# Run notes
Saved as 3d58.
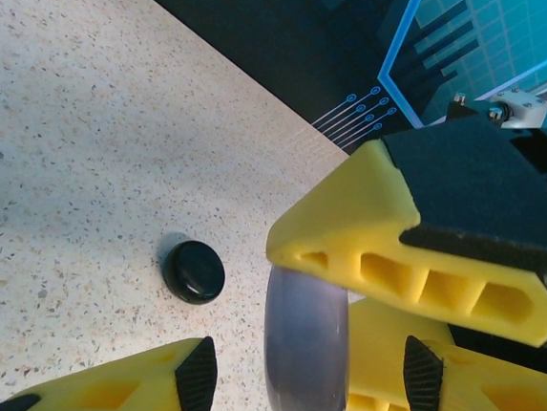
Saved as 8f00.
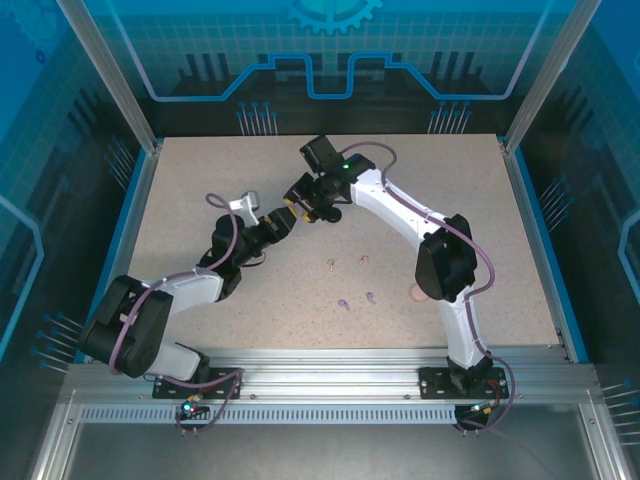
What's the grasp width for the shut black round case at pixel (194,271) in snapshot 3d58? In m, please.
0.046

